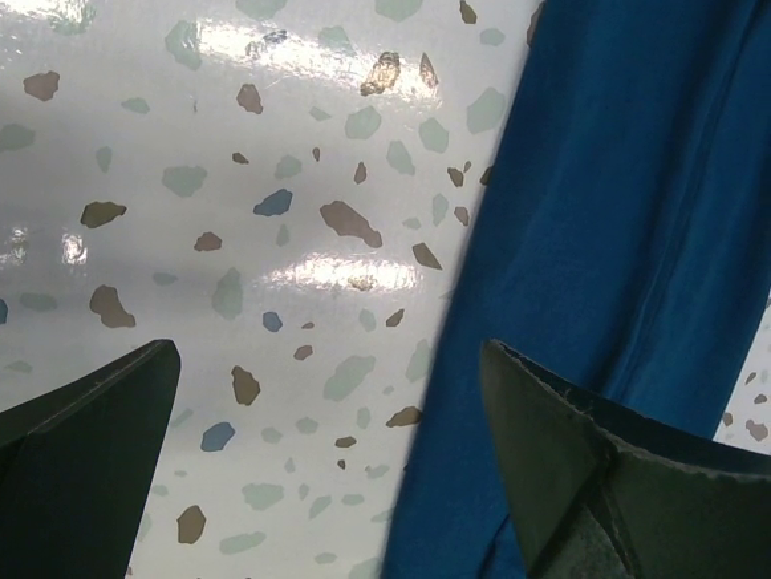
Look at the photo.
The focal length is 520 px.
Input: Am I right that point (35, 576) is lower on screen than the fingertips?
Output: yes
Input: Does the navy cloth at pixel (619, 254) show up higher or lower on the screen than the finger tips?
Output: higher
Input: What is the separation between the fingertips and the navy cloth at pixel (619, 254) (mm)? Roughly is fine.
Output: about 177 millimeters
